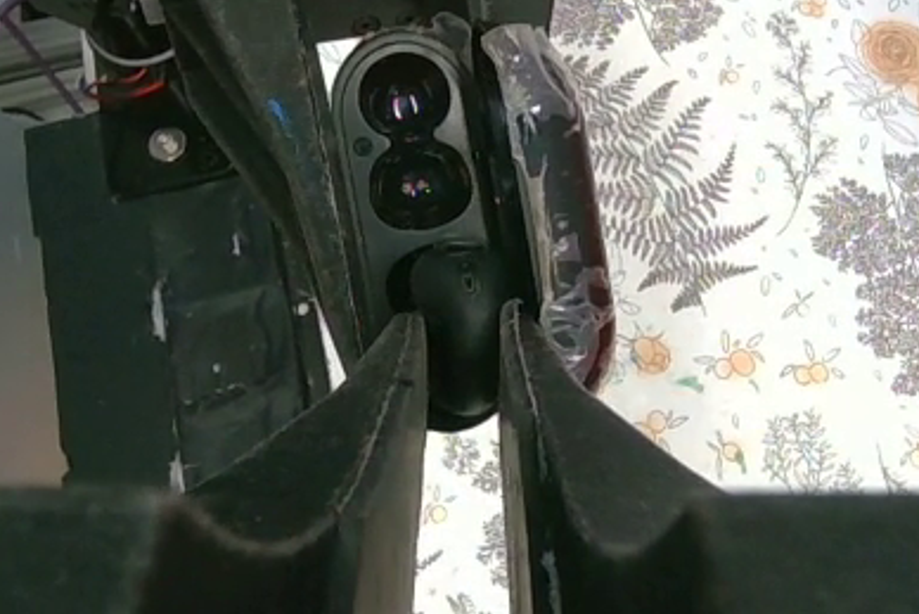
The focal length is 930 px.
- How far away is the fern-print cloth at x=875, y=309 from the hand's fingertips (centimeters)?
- 36.9 cm from the fingertips.
